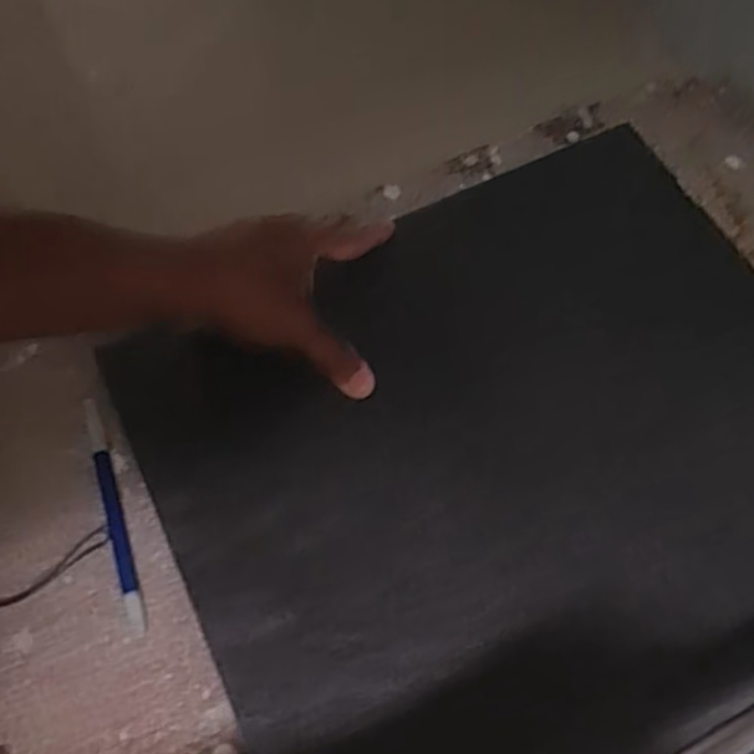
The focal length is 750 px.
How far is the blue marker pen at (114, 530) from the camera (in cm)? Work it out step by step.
Edge pixels: (89, 397), (140, 634)
Physical size across the line of sight ≈ 14.0 cm
Size in the image = √((140 - 89)² + (634 - 397)²) = 242 px
Depth = focal length × physical size / size in the image = 750 × 14.0 / 242 = 43.4 cm
